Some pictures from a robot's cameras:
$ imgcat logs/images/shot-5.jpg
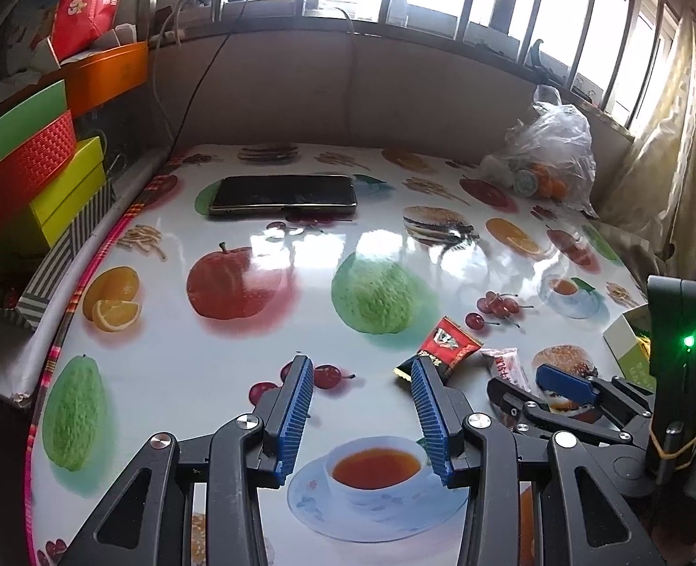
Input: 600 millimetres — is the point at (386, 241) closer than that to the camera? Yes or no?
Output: Yes
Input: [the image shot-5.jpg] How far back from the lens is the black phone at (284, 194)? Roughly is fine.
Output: 317 millimetres
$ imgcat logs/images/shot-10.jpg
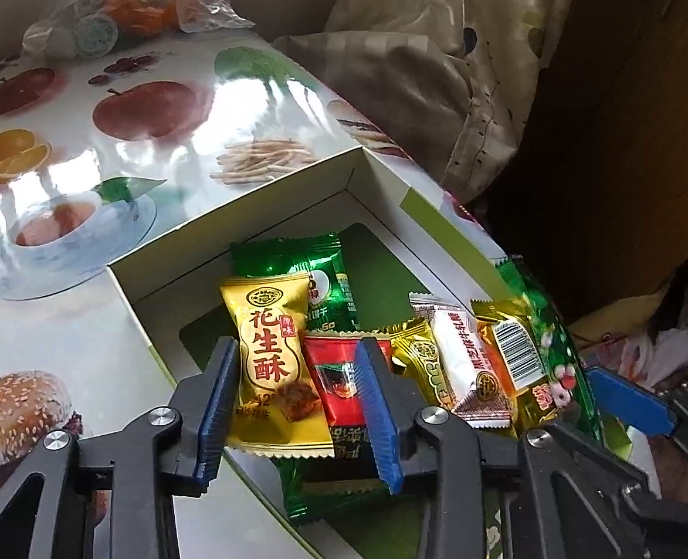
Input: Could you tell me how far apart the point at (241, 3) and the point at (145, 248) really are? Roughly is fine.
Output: 488 millimetres
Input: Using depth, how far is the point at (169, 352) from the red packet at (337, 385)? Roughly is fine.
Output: 72 millimetres
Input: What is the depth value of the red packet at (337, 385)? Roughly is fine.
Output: 129 millimetres
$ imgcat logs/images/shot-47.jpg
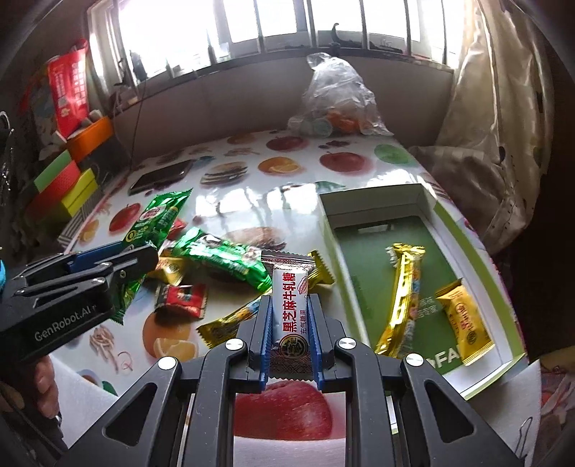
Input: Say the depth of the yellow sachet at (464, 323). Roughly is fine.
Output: 135 millimetres
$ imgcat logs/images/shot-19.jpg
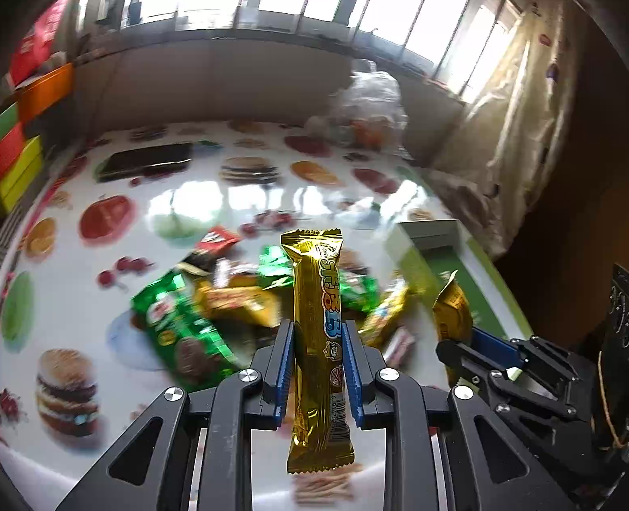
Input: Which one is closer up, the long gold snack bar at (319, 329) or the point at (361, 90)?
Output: The long gold snack bar at (319, 329)
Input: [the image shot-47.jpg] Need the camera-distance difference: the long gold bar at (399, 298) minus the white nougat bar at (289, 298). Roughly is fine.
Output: 58 millimetres
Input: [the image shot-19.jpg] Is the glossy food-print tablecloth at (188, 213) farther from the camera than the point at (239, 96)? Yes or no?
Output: No
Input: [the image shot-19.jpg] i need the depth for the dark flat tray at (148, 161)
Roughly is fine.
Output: 307 millimetres
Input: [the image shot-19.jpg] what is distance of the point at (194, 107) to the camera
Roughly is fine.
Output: 434 millimetres
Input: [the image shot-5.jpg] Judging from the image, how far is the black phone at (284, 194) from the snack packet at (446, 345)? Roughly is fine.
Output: 231 millimetres
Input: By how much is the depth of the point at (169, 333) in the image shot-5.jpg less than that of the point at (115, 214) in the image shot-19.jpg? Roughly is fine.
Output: 45 millimetres
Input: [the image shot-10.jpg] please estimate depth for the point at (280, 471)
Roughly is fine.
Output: 126 millimetres
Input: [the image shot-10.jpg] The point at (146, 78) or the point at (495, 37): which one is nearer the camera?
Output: The point at (146, 78)
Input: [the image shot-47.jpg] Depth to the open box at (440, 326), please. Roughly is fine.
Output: 157 millimetres
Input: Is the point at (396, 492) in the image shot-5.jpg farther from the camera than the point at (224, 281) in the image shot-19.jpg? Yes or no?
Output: No
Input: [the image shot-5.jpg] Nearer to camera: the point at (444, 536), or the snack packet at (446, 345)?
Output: The point at (444, 536)
